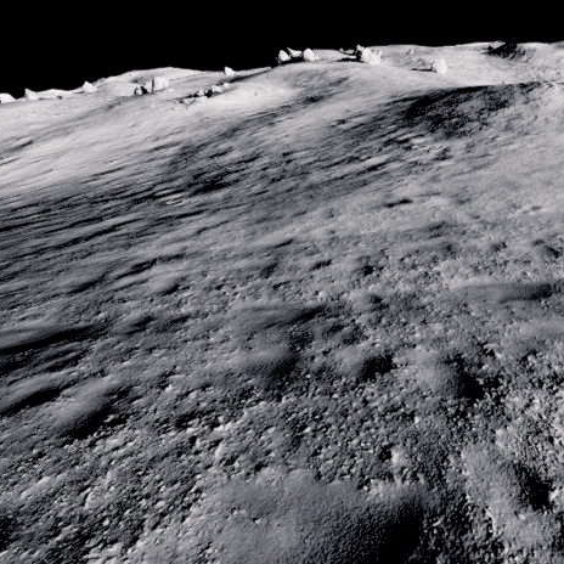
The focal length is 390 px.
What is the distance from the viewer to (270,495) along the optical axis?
10.5 feet

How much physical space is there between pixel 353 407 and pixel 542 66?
101606 mm

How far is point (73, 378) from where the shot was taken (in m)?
5.11

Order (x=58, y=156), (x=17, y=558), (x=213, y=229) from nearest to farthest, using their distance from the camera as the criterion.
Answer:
(x=17, y=558) < (x=213, y=229) < (x=58, y=156)

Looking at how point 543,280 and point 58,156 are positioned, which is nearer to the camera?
point 543,280

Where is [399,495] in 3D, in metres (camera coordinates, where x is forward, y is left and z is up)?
(3.11, -0.92, -1.67)

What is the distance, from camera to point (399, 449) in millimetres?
3571

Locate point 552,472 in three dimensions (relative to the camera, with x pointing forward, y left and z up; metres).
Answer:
(3.23, -2.22, -1.55)

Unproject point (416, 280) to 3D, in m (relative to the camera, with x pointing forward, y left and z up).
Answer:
(7.69, -2.66, 0.05)

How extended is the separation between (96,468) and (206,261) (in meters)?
6.35

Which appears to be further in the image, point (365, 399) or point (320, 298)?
point (320, 298)

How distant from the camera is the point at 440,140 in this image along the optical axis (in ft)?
62.9

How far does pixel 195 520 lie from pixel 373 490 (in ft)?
4.64

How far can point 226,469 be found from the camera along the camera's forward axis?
3.50 m

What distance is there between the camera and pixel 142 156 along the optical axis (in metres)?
27.9

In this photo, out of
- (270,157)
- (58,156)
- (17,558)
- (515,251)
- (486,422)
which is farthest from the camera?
(58,156)

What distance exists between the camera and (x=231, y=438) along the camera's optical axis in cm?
388

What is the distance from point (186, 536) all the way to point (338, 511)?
1.14 m

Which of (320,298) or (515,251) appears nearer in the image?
(320,298)

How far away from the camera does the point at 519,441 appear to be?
3.54 m

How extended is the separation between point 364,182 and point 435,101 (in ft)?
57.5

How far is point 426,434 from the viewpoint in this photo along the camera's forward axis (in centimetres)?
372

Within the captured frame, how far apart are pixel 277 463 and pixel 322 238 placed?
24.8 feet
